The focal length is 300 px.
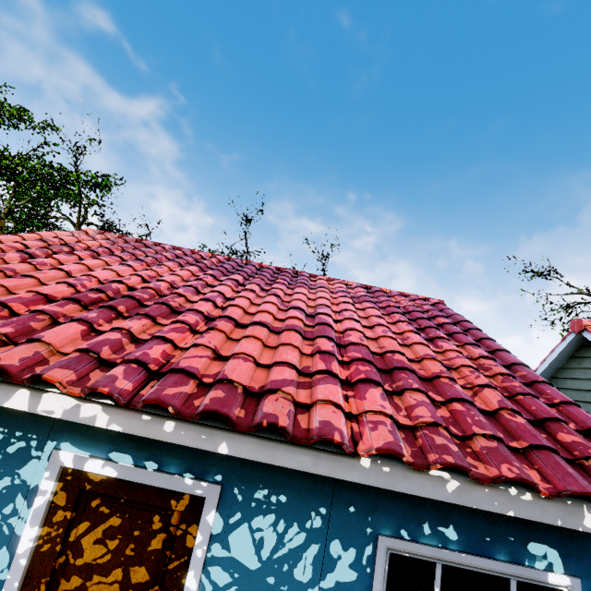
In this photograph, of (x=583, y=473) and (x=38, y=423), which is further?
(x=38, y=423)

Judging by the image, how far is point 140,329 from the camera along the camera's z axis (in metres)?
3.69

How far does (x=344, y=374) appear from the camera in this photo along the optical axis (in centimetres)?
368

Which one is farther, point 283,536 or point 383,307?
point 383,307

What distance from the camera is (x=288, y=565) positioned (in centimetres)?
287

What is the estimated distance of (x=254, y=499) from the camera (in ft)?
9.81

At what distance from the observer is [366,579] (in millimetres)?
2859

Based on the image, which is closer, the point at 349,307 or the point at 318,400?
the point at 318,400

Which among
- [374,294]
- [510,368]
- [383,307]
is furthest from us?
[374,294]

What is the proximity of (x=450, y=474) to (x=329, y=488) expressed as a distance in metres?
1.19

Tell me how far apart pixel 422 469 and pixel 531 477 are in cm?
92

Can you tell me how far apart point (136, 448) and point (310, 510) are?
74.8 inches

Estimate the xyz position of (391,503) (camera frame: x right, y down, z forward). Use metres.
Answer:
(0.98, 2.13, 3.02)

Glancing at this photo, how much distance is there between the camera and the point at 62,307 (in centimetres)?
377

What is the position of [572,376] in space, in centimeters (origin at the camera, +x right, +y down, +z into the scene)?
(659, 192, 702)

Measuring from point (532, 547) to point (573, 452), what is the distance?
3.41 feet

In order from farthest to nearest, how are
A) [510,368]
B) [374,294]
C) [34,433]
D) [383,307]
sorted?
[374,294]
[383,307]
[510,368]
[34,433]

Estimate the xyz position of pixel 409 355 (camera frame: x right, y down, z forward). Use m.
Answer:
(1.77, 0.92, 4.58)

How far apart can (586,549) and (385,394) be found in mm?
2398

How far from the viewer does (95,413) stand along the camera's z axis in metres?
2.55

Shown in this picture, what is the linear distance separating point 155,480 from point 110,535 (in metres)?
0.66

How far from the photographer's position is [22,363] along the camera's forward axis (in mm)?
2713

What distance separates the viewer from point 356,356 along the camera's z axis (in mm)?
3984
